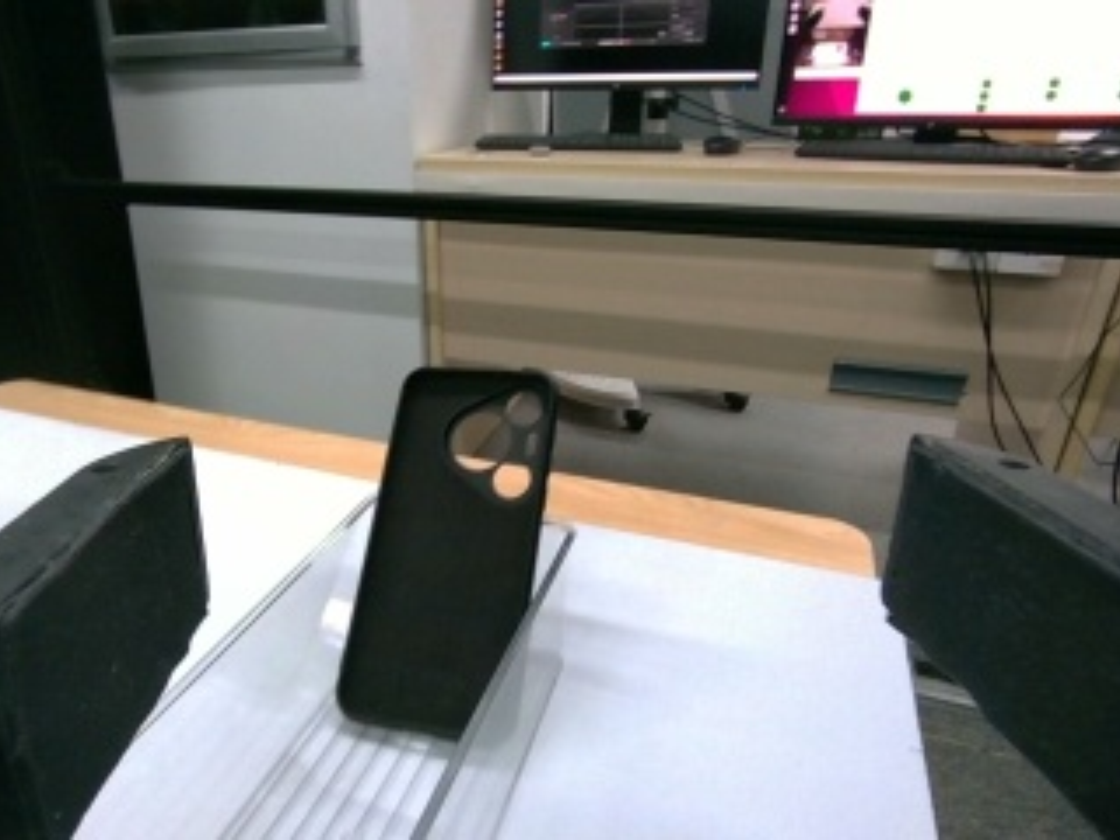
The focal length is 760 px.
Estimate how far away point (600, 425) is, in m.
2.12
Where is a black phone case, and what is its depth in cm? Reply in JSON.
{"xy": [456, 519], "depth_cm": 34.5}
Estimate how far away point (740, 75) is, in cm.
159.0
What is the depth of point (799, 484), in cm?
180.3
